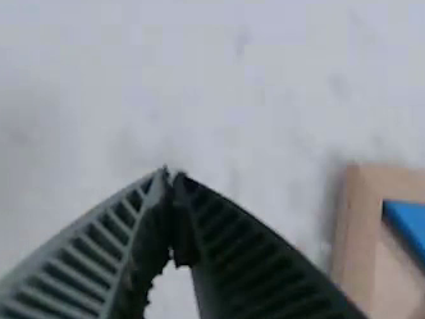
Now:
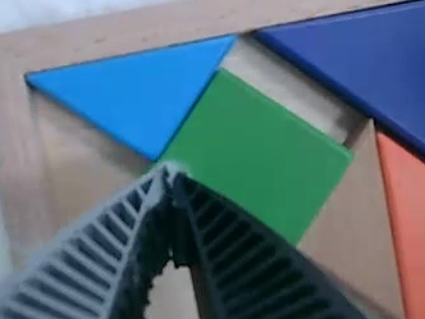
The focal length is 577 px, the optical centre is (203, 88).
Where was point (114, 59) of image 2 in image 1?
out of view
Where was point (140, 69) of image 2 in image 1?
out of view
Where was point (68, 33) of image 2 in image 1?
[418, 180]
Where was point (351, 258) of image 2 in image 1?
out of view
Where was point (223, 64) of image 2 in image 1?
out of view
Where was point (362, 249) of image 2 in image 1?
out of view
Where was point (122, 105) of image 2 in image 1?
out of view
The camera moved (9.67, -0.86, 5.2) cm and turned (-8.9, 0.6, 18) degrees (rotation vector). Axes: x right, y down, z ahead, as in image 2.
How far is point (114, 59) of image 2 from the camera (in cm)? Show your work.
Match in image 1: out of view, so can't triangulate
Depth by eye ≈ 12.9 cm
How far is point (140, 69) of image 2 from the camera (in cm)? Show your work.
Match in image 1: out of view, so can't triangulate
Depth by eye ≈ 12.9 cm
